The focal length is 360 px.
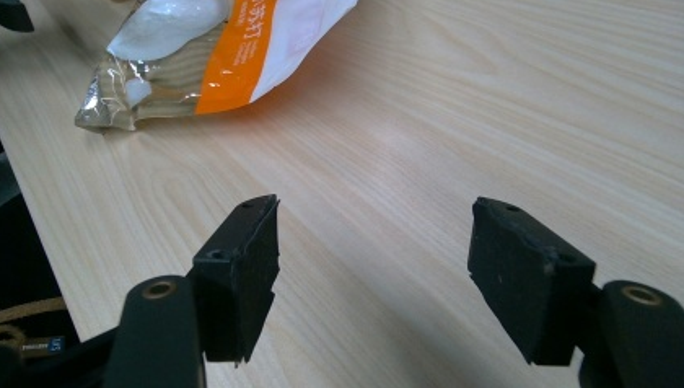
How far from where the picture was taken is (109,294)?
16.6 centimetres

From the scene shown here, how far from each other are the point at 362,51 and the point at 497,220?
0.169m

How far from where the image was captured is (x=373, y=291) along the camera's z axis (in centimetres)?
14.2

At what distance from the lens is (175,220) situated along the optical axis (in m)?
0.182

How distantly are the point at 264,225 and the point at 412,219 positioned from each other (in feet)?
0.281

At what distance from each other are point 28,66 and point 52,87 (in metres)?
0.057

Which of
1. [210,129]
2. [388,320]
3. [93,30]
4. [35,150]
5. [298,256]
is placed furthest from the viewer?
[93,30]

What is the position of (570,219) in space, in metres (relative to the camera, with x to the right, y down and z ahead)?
(0.092, 0.010, 0.142)

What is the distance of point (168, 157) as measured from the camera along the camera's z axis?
208 mm

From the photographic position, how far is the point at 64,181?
0.707ft

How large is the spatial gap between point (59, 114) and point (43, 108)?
0.074 ft

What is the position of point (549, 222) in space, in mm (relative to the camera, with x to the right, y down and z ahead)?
(84, 12, 143)

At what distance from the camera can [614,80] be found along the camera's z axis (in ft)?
0.564

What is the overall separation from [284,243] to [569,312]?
11.7cm

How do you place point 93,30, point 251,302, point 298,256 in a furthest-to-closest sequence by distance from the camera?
point 93,30
point 298,256
point 251,302

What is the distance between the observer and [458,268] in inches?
5.52

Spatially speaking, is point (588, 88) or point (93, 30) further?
point (93, 30)

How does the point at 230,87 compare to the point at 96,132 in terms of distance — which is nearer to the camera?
the point at 230,87

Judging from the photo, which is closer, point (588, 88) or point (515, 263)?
point (515, 263)

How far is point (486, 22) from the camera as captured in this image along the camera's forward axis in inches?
8.41

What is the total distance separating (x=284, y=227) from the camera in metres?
0.166

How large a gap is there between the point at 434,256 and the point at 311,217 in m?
0.058

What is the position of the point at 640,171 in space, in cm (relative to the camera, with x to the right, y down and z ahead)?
(12.3, -0.9, 14.6)
